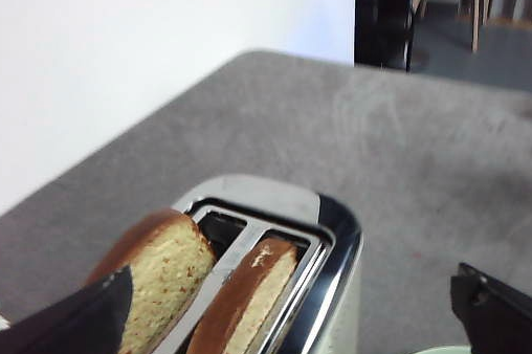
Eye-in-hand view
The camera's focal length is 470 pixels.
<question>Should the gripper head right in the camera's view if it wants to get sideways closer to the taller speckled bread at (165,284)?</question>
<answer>No</answer>
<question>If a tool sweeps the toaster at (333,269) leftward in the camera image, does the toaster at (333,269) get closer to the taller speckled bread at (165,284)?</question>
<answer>Yes</answer>
